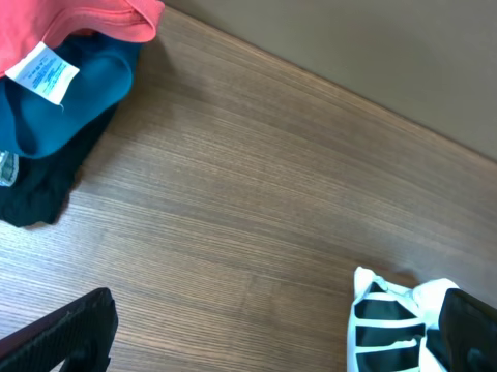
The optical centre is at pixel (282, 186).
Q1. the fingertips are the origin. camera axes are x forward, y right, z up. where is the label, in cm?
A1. (15.3, -17.7, 11.9)

